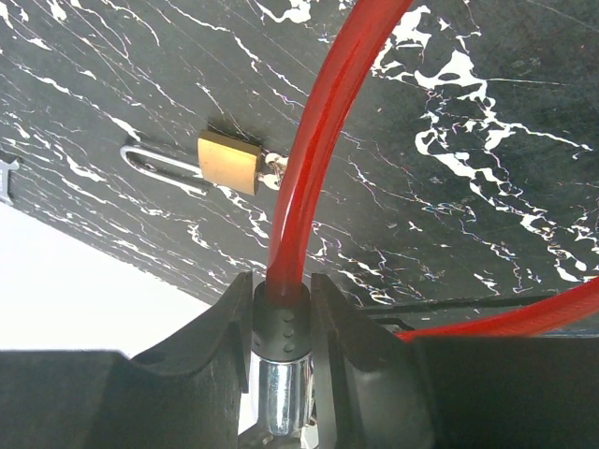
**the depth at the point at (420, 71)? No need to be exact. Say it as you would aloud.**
eight inches

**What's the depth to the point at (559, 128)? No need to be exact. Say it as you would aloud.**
eight inches

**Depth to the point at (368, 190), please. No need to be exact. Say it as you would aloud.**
twelve inches

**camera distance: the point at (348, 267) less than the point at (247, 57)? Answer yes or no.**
no

